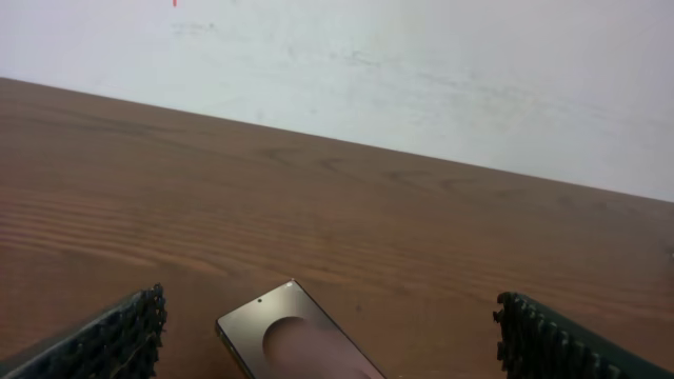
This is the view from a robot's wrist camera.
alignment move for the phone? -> Roughly 3.9 cm to the left and 14.3 cm down.
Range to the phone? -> 25.5 cm from the camera.
